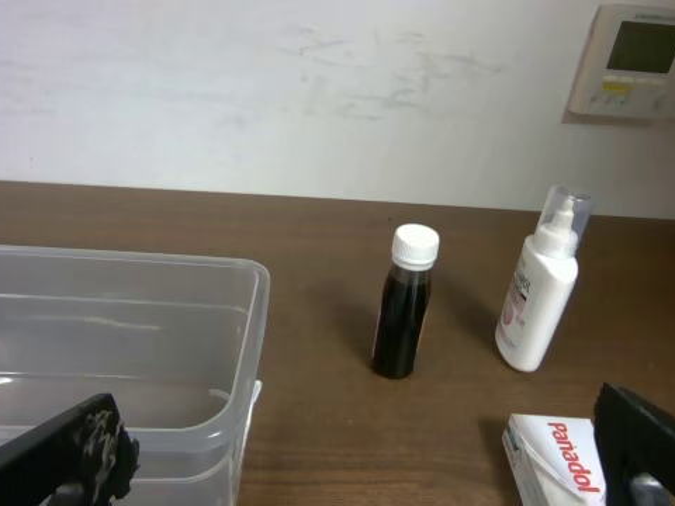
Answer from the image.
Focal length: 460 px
Estimate the distance from the camera to the spot at (497, 179). (in mm) A rough figure will do. Number only.
Answer: 622
Tell me by how much the spot at (622, 137) is farther from the camera than the spot at (270, 398). (in mm) A rough figure will do. Number only.
Answer: 281
How far is the spot at (474, 340) from me, looking through this camera? (in mm) A rough figure will do. Number only.
Answer: 389
Judging from the image, how far is the spot at (474, 340) from the spot at (107, 125)? (in mm) A rough figure will do. Number only.
Answer: 497
